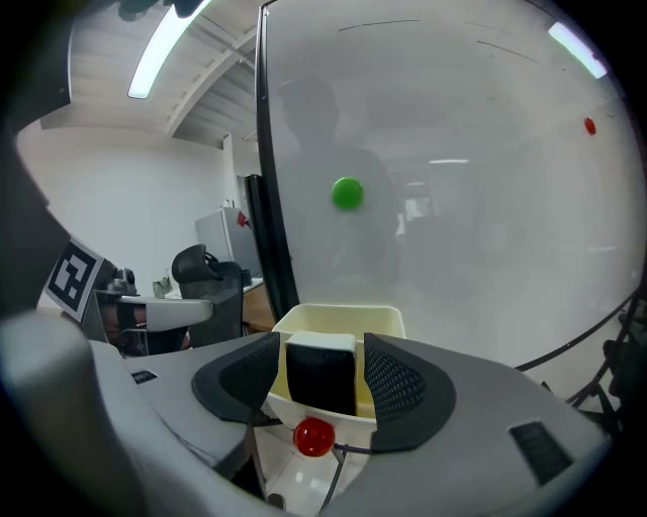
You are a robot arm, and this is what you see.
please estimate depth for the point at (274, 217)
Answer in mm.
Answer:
I'd estimate 176 millimetres.
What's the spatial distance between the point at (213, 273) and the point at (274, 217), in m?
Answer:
Estimated: 0.651 metres.
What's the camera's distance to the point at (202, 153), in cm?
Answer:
About 189.1 centimetres from the camera.
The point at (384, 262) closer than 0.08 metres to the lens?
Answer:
nope
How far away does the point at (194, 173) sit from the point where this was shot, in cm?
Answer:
The camera is 180.7 centimetres from the point at (194, 173).
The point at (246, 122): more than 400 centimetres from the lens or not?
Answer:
nope
